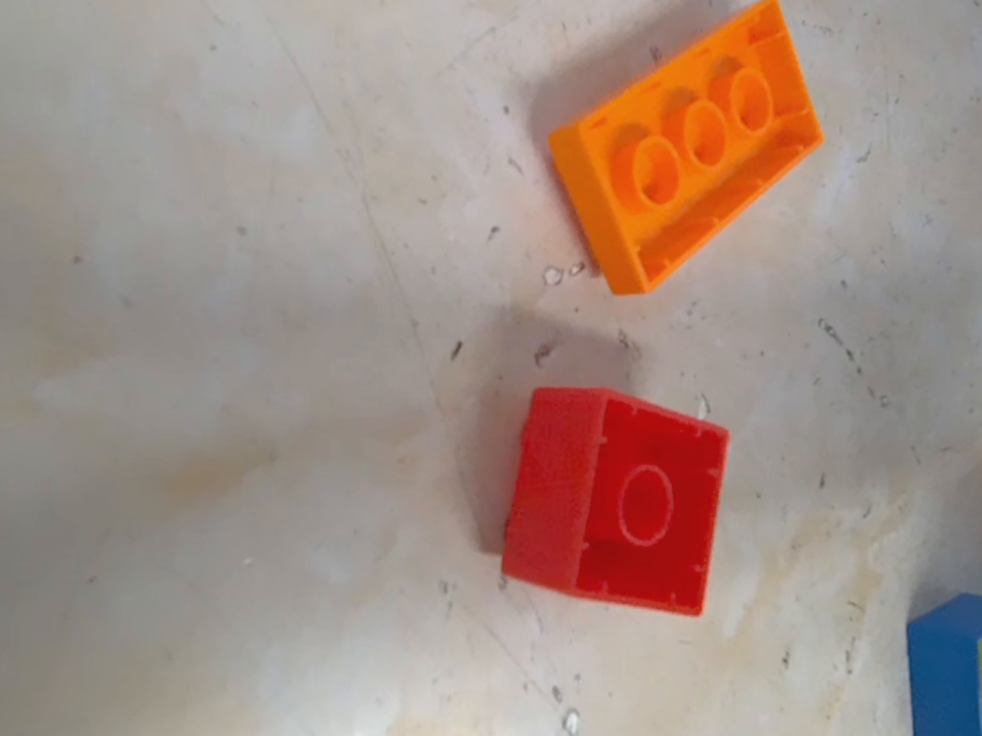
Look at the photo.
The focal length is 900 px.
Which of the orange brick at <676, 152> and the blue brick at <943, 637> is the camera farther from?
the blue brick
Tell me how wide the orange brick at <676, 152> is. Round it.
3 centimetres
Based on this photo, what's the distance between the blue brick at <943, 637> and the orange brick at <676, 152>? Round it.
14 centimetres
